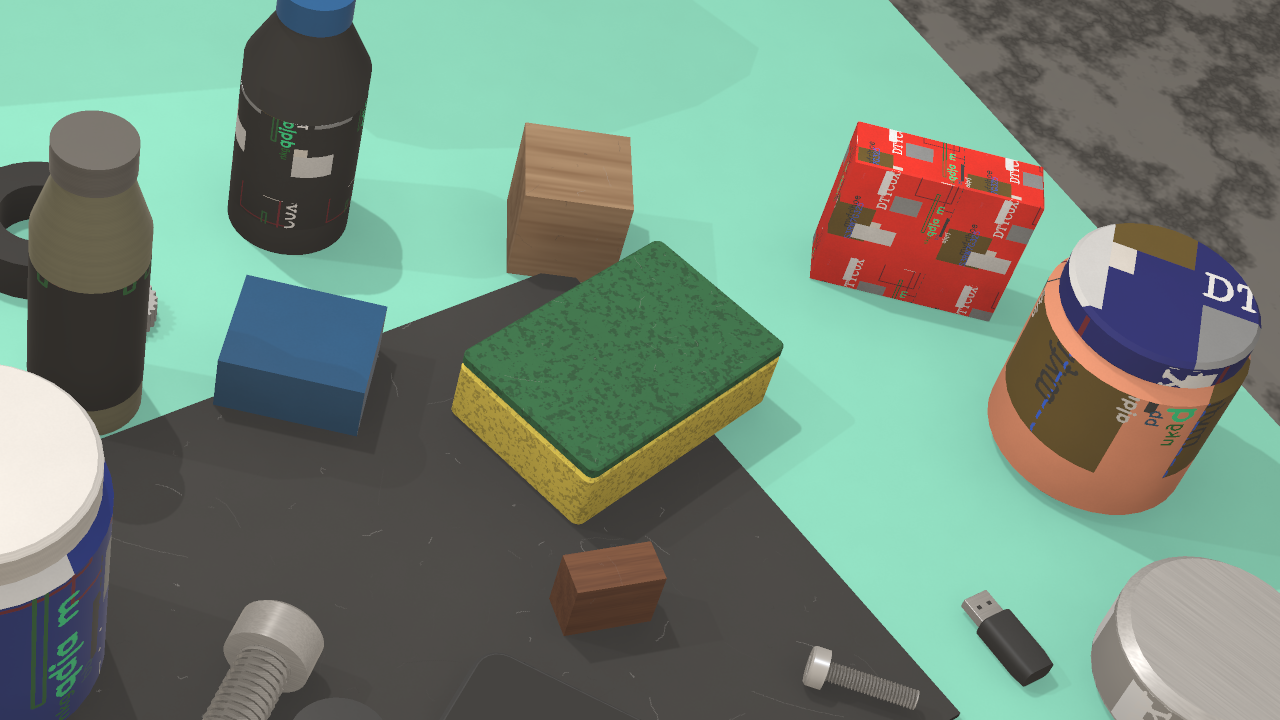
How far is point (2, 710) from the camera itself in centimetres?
67.2

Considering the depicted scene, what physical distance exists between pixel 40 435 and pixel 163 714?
0.119m

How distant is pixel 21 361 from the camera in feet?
2.664

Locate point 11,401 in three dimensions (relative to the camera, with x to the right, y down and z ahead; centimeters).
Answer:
(-19.7, 1.3, 66.0)

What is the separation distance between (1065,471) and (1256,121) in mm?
1854

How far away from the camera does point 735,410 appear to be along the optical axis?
0.860 meters

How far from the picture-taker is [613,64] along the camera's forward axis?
1.014m

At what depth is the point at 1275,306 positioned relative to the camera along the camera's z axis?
2356 mm

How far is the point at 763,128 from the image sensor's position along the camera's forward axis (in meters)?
1.007

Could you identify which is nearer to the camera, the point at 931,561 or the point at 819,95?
the point at 931,561

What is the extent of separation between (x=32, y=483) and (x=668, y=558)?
264 mm

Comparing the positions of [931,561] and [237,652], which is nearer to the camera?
[237,652]

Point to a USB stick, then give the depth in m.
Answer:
[1007, 639], 0.812 m

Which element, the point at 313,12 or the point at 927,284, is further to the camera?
the point at 927,284

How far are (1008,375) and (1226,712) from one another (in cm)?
17.2

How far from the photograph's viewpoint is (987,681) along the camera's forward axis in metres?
0.810

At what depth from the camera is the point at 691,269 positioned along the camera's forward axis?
0.873m

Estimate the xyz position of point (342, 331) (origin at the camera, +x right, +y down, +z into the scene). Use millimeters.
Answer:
(-116, -11, 820)
